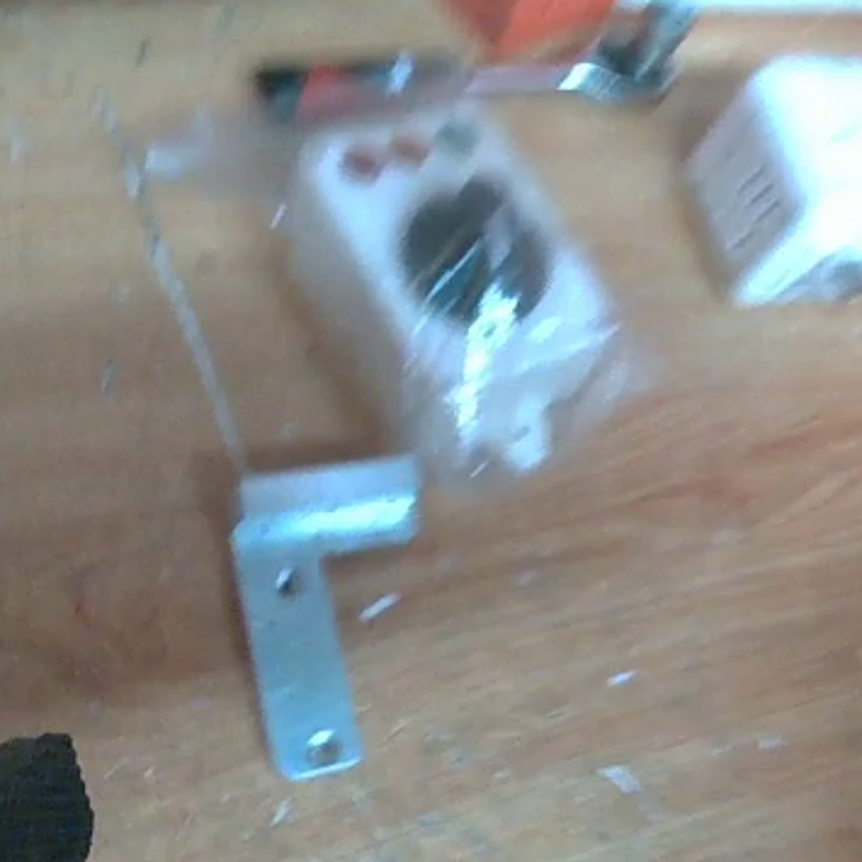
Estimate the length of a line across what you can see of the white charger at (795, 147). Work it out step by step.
Real size ≈ 8.0 cm
Edges: (759, 71), (861, 286)
Size in pixels = √((861 - 759)² + (286 - 71)²) = 238 px
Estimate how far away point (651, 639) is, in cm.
26.5
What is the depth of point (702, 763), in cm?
25.5
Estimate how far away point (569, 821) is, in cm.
23.8
